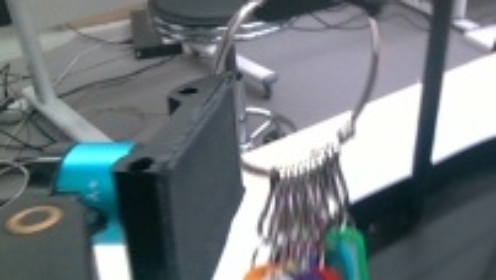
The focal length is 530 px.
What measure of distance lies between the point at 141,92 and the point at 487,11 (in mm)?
1556

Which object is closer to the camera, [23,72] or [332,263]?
[332,263]

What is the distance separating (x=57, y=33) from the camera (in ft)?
7.89

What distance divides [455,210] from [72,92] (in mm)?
1773

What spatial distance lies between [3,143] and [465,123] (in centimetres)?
153.0

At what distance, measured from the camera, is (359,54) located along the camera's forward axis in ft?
6.68

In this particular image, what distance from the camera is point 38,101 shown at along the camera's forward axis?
176.6cm

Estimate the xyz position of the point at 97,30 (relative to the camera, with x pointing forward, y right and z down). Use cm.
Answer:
(241.2, -63.0, -47.2)

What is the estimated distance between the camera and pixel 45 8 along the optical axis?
1659 mm

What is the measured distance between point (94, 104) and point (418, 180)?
1.65 m

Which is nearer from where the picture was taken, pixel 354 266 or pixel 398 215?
pixel 354 266

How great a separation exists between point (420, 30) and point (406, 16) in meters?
0.18

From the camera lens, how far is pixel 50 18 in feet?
5.53

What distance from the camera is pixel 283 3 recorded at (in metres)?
0.20

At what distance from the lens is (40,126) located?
5.731ft

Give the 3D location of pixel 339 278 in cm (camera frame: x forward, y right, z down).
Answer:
(25.2, 4.4, 6.5)

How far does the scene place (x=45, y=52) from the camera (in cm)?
225.5

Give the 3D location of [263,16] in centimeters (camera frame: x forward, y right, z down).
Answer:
(20.3, 0.7, -4.7)

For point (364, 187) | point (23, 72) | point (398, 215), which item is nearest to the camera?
point (398, 215)

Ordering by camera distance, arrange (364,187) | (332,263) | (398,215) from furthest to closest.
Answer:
(364,187), (398,215), (332,263)

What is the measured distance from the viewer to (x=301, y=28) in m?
2.31

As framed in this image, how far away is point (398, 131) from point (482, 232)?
14.2 centimetres

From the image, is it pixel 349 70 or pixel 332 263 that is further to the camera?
pixel 349 70
